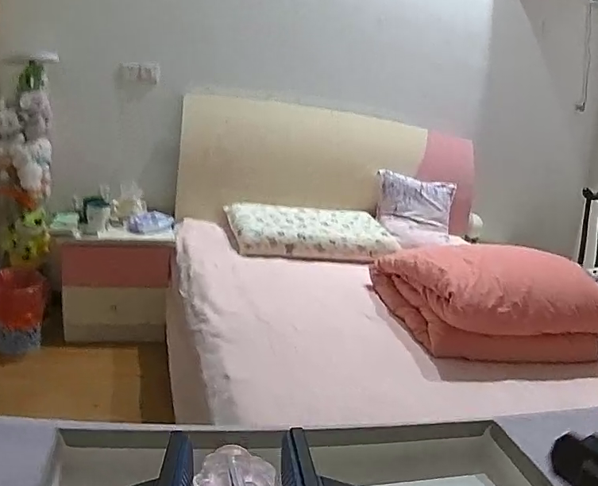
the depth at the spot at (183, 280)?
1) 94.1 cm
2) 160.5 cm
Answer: 2
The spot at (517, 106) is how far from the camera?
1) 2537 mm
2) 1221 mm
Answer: 1
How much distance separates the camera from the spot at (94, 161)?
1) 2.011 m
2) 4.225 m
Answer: 1
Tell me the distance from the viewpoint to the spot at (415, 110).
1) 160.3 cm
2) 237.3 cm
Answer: 2
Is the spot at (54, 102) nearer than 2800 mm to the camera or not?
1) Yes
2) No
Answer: 1
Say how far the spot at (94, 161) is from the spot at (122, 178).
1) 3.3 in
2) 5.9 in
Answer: 2
